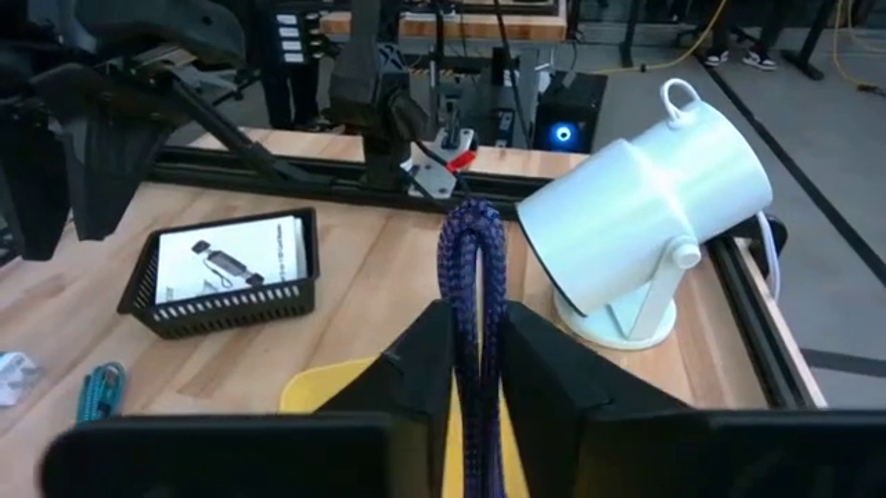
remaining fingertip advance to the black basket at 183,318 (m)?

0.227

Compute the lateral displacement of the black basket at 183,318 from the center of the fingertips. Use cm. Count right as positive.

-22.2

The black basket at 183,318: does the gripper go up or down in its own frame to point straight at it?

down

